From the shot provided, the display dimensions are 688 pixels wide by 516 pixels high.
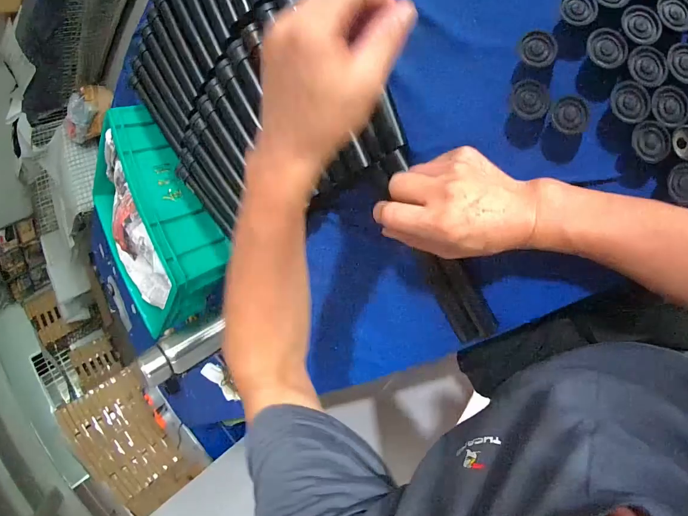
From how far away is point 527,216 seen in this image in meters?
0.262

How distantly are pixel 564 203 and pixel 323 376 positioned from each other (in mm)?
484

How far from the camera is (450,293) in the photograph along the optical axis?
384mm

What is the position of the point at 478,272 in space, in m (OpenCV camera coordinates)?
(0.138, 0.015, 0.359)

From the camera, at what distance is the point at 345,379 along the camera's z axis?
1.874 ft

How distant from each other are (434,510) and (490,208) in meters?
0.222

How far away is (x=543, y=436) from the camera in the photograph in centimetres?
20.6

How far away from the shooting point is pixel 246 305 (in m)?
0.293

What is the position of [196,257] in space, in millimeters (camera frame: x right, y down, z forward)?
(-241, 1, 560)

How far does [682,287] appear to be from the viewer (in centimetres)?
19.4

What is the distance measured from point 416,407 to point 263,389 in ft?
2.425

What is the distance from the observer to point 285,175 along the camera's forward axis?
0.742 feet

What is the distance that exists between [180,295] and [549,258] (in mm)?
548

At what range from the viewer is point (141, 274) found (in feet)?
2.309

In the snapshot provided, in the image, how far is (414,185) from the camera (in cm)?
27.9

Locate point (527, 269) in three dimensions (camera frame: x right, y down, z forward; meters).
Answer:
(0.186, 0.013, 0.341)
